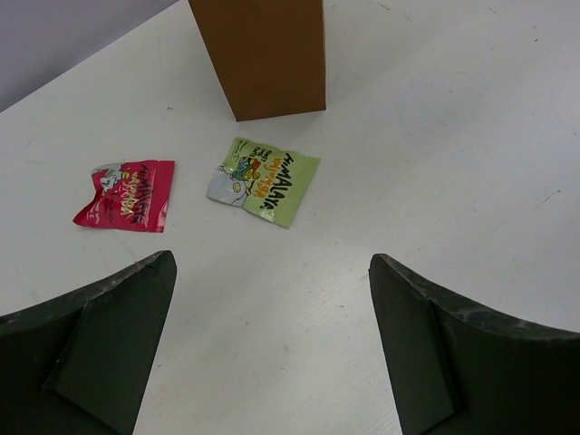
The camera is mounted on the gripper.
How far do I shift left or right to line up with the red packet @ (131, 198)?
Left by 17.1 cm

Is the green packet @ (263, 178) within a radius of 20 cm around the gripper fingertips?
No

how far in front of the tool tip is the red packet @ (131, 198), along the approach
19.6 cm

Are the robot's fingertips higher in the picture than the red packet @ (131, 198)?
No

